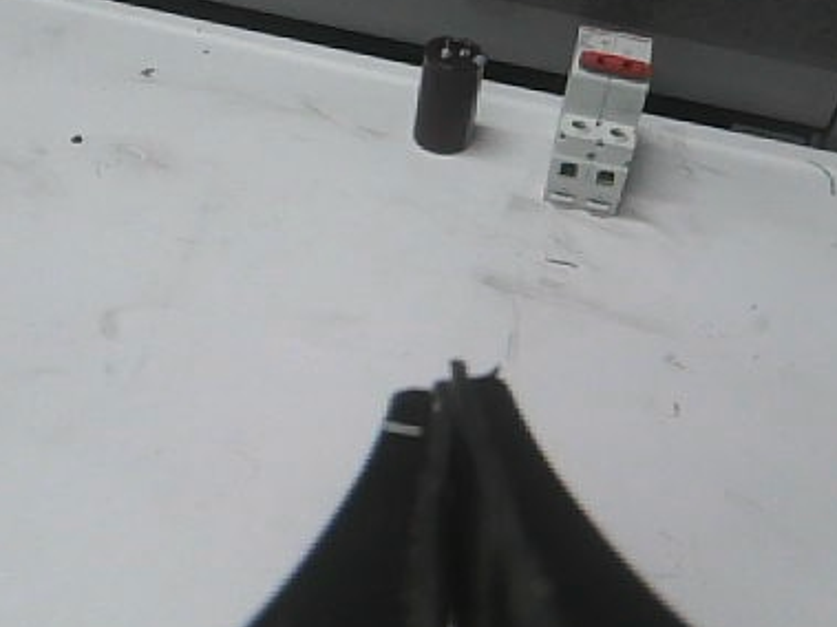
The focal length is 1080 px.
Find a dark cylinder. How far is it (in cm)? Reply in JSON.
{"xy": [453, 62], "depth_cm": 51.4}
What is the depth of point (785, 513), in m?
0.393
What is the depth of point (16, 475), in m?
0.368
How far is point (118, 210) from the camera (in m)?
0.480
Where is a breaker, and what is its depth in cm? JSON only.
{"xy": [610, 69], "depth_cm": 48.5}
